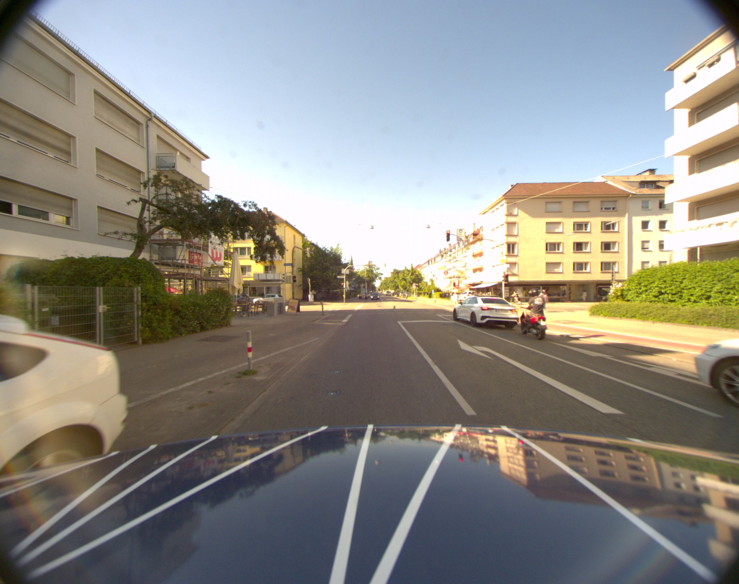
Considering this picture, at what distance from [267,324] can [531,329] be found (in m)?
11.5

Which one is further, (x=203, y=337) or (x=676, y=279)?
(x=676, y=279)

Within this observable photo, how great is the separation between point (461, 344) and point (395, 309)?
14489 millimetres

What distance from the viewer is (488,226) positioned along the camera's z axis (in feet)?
135

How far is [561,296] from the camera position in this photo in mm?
35421

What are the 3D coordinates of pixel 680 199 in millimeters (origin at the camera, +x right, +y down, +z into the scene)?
(17552, -5402, 14686)

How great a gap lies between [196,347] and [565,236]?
4326cm

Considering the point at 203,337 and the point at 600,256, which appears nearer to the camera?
the point at 203,337

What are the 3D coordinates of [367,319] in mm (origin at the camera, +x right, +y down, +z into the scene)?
(-207, 1479, 15777)

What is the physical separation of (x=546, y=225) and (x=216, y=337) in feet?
134

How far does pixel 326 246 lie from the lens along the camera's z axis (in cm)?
4395

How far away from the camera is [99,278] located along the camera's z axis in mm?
7305

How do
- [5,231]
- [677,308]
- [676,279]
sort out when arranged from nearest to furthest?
[5,231] → [677,308] → [676,279]

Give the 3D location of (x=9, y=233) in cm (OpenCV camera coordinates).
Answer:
(-1333, -228, 957)

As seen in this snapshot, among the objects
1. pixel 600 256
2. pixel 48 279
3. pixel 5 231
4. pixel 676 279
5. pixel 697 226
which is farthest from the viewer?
pixel 600 256

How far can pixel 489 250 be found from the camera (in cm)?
4087

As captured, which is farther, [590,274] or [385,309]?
[590,274]

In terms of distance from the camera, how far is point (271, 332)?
1036 centimetres

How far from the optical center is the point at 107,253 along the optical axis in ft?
42.8

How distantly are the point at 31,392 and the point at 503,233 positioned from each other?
42076 mm

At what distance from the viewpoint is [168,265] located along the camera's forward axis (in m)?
16.8

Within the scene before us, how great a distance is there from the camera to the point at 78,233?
38.5ft

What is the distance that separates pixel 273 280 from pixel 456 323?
1271 inches
